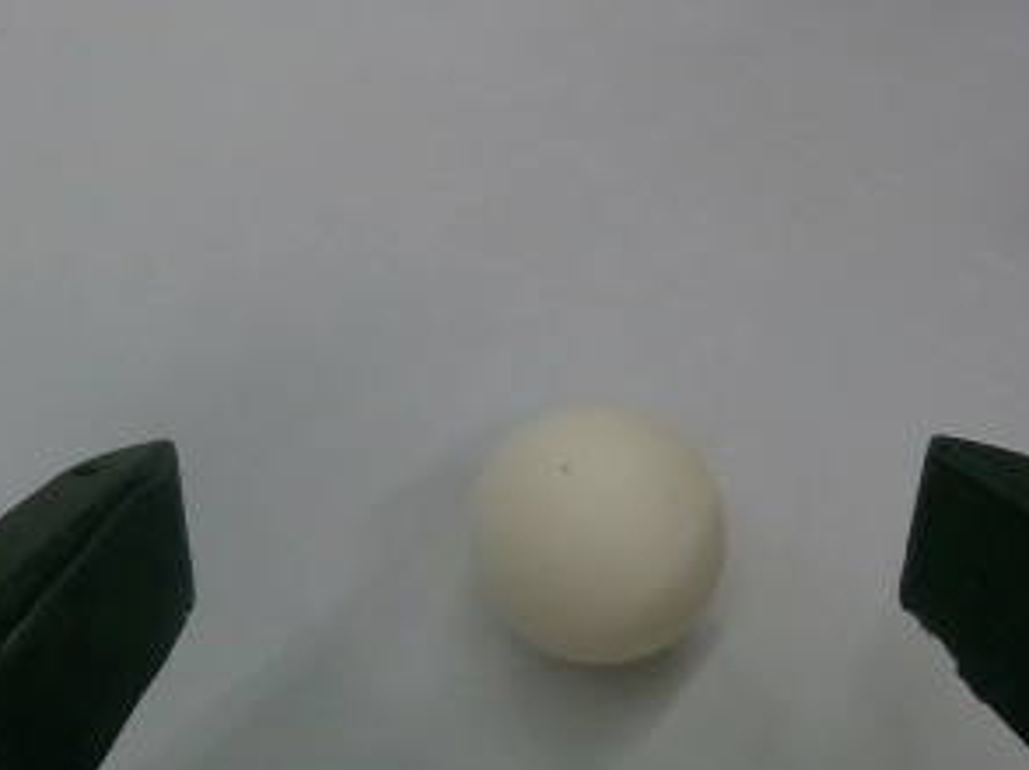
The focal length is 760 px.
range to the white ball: 0.103 meters.
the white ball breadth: 0.036 meters.
